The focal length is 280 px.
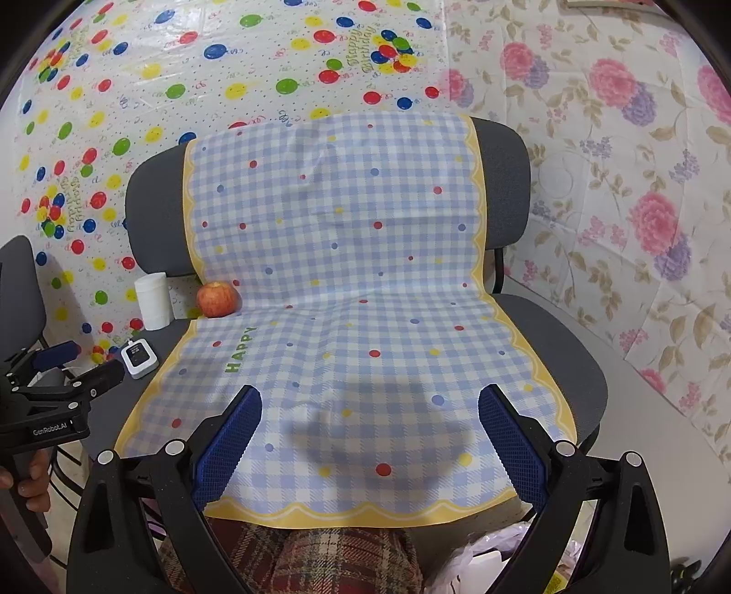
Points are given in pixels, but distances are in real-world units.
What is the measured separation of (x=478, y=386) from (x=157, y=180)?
0.68 metres

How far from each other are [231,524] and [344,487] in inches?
5.31

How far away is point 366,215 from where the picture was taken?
0.48m

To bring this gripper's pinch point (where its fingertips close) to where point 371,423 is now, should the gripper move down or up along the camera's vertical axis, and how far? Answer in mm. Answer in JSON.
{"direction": "down", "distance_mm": 83}

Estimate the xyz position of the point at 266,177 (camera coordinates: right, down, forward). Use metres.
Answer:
(-0.179, -0.233, 0.432)

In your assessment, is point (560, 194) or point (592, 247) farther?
point (560, 194)

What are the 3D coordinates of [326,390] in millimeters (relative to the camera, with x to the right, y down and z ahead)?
(-49, 92, 317)

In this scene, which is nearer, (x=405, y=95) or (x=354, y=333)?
(x=354, y=333)

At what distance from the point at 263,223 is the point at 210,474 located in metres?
0.47

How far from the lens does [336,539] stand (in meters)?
0.20

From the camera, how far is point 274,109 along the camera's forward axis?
51.0 cm

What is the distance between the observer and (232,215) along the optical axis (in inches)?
17.72

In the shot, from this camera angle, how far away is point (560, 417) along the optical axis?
26.1cm

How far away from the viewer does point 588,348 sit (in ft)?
1.58

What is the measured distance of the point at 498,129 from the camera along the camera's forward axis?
17.10 inches

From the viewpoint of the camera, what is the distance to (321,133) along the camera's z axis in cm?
43.3

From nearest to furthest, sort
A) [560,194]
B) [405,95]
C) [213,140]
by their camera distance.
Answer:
[213,140] < [560,194] < [405,95]

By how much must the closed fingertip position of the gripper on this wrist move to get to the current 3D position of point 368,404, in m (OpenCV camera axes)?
(-0.002, 0.067, 0.174)

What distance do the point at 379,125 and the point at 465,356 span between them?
0.42 metres

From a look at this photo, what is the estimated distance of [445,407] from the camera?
29.9 cm

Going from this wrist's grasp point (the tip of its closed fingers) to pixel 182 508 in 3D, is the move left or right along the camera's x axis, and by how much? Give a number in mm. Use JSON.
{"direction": "left", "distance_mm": 43}

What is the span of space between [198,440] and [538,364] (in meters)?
0.40

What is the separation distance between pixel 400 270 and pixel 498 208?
0.761 feet

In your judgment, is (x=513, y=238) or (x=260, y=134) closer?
(x=260, y=134)

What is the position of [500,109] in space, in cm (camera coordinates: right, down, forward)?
(32.8, -50.2, 51.3)

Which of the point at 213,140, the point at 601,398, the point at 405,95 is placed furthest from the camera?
the point at 405,95

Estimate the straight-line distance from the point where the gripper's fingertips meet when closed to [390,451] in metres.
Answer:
0.17
